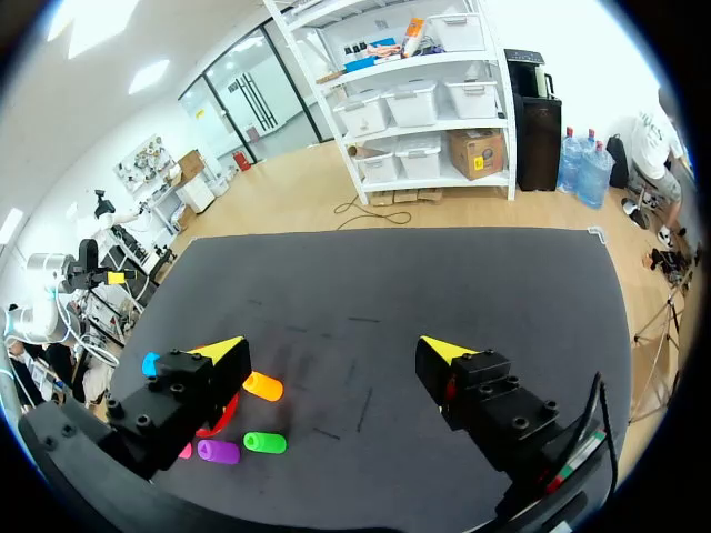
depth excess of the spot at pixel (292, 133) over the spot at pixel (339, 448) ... 352.0cm.
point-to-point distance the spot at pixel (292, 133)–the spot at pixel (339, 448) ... 439.4cm.
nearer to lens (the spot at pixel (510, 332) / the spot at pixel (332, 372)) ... The spot at pixel (510, 332).
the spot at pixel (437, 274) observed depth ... 32.4cm.
